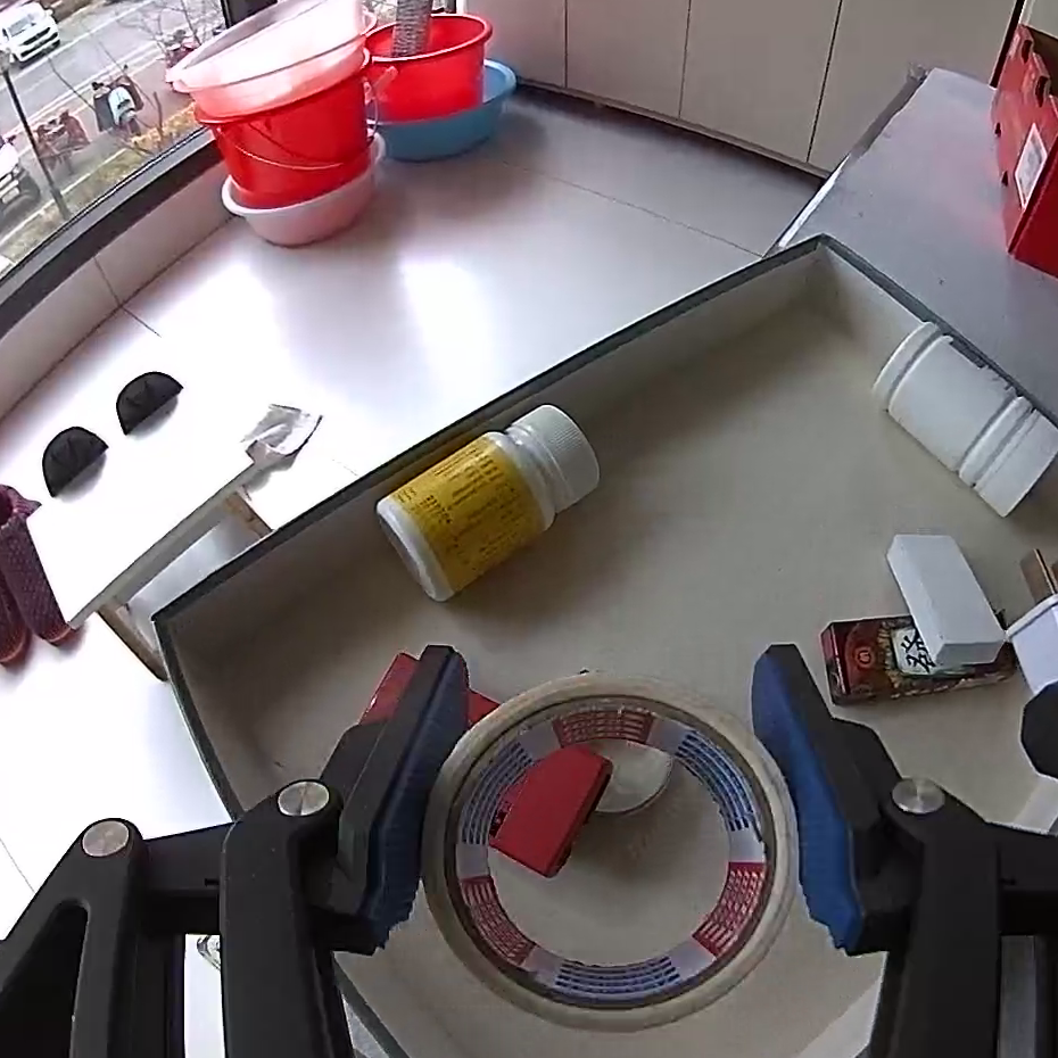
- Does the part of the tray at pixel x=754, y=494 lie within pixel columns 0 to width / 2?
= no
- For a person facing the camera, which one is on their right, the tape roll at pixel x=679, y=982 or the white jar at pixel x=464, y=514?
= the white jar
- If you set aside whichever of the white jar at pixel x=464, y=514 and the tape roll at pixel x=679, y=982 is farther from the camera, is the tape roll at pixel x=679, y=982 what remains?
= yes
- Suppose the tape roll at pixel x=679, y=982 leans over sideways onto the white jar at pixel x=464, y=514. Which side of the tape roll at pixel x=679, y=982 should be propped, left or right, camera's view?
= left
